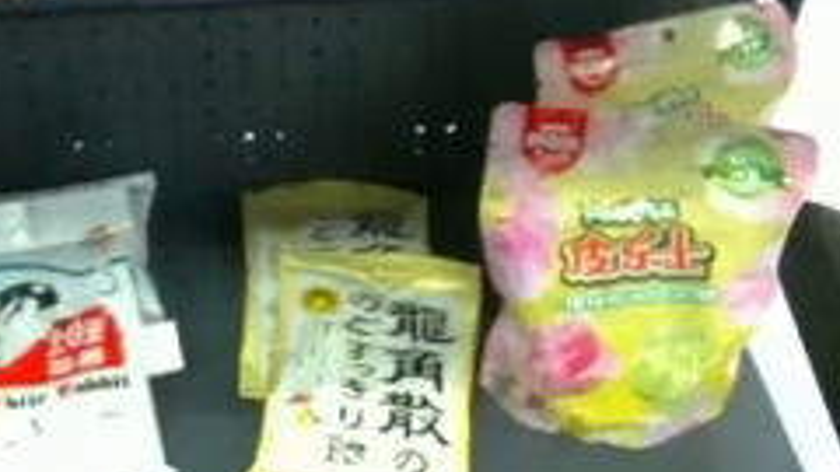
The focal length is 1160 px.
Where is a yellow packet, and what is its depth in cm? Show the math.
Position in the image: (365, 424)
Endpoints: (274, 366), (465, 389)
Size in the image = sqrt((465 - 274)**2 + (389 - 366)**2) = 192 px
True size ~ 12.1 cm
Depth = focal length * true size / size in the image = 1160 * 12.1 / 192 = 73.1 cm
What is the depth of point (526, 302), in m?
0.672
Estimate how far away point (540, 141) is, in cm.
63.5
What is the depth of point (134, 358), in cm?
72.3
